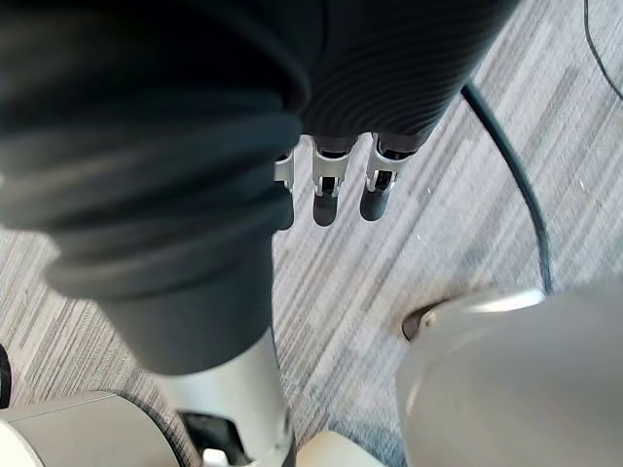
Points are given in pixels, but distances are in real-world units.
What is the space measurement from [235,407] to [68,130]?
0.208 ft

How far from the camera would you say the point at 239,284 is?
6.1 centimetres

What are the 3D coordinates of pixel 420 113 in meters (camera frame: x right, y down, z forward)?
(0.036, -0.041, 0.091)

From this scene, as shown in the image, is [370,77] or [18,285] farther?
[18,285]

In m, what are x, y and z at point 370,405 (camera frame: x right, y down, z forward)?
(0.117, 0.284, 0.523)

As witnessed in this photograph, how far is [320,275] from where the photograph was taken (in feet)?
1.91

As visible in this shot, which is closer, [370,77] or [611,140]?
[370,77]

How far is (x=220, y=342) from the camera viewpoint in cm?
6.3

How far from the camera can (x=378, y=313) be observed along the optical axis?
0.54m

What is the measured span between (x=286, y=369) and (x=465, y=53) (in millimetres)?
597

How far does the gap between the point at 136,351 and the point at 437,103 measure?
103 millimetres

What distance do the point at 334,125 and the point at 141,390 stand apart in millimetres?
788

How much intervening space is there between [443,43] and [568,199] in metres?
0.58

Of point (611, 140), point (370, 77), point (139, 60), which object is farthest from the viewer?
point (611, 140)

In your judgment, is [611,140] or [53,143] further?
[611,140]

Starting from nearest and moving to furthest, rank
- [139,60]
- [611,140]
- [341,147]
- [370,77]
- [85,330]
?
1. [139,60]
2. [370,77]
3. [341,147]
4. [611,140]
5. [85,330]

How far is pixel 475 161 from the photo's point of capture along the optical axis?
524 mm

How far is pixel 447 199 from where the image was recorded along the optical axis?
0.53 m

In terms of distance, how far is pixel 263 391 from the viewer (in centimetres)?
7.4

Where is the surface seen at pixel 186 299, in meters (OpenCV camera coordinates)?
(-0.023, 0.010, 0.056)

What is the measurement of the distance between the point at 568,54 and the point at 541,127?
134 millimetres

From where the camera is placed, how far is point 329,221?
0.685 ft

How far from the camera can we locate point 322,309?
0.57 m
